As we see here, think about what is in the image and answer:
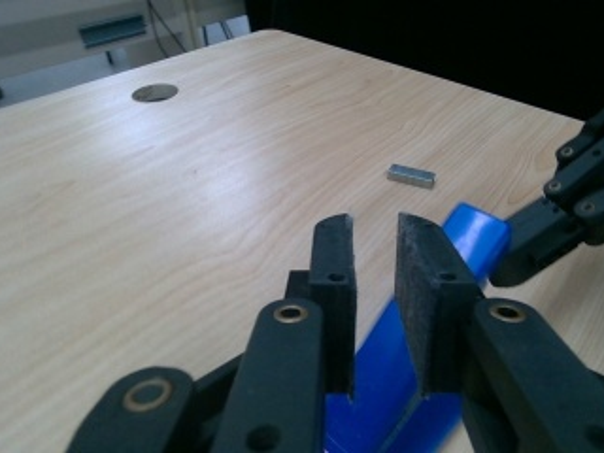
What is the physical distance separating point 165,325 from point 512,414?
8.26 inches

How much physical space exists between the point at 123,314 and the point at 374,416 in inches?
6.34

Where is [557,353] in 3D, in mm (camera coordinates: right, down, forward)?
(37, 18, 56)

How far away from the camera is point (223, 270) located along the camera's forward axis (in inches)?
10.32

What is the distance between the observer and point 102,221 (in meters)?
0.303

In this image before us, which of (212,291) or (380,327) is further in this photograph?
(212,291)

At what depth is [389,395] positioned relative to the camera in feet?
0.467

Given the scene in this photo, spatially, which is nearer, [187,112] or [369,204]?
[369,204]

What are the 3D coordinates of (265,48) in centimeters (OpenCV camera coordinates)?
(-4.9, -24.5, 56.7)

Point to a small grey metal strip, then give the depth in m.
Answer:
[412, 174], 0.319 m

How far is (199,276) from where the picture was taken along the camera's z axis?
259 mm

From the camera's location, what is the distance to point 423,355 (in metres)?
0.079

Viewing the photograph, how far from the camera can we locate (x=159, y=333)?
0.229 meters

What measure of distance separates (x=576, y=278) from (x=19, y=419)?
0.309 meters

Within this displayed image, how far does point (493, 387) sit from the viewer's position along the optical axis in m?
0.060

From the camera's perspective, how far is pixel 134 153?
372 mm

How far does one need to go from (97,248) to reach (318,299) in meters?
0.248

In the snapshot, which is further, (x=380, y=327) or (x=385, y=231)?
(x=385, y=231)
